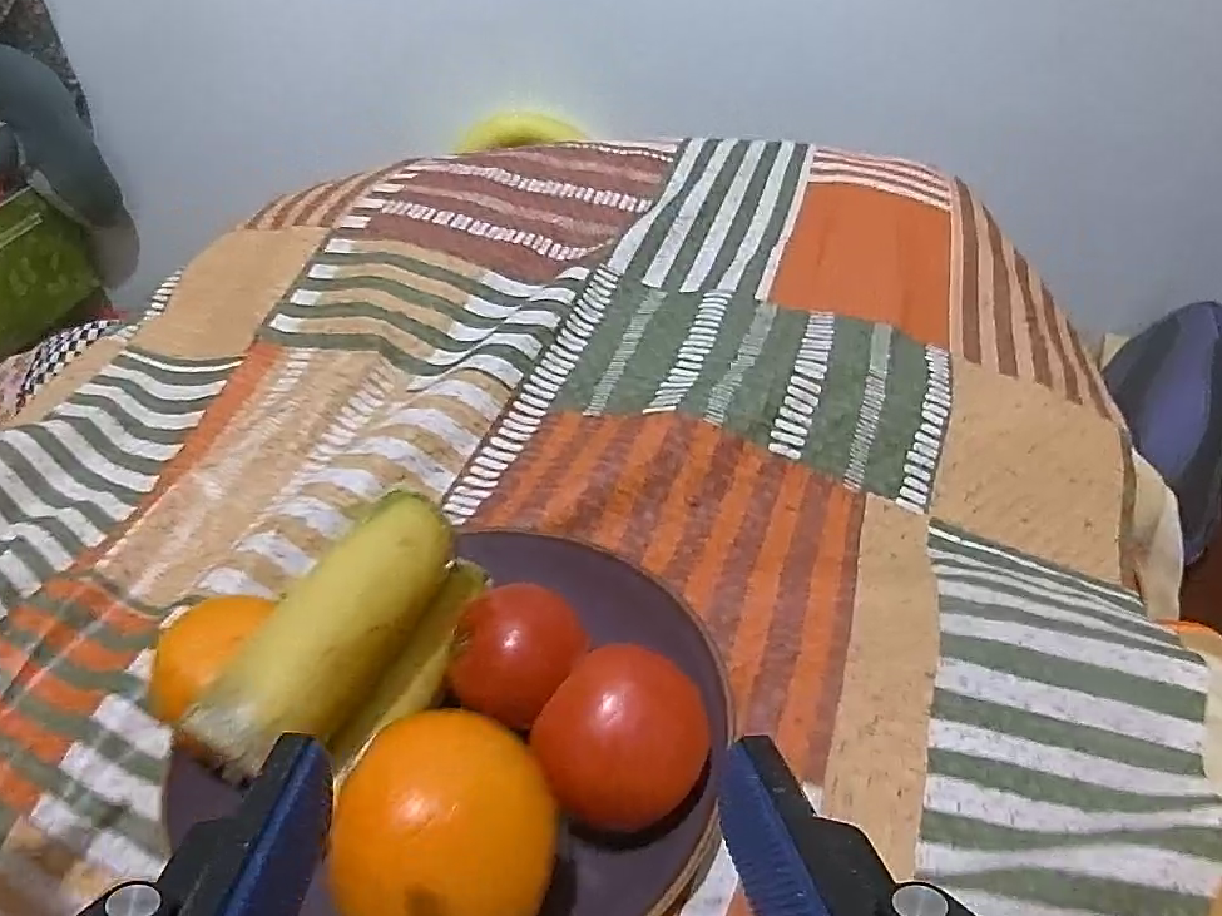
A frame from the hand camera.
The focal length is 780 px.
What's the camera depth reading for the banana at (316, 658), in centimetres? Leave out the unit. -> 20.8
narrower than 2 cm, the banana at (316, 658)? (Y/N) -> N
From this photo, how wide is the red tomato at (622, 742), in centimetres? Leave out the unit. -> 4.5
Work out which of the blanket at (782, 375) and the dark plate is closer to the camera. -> dark plate
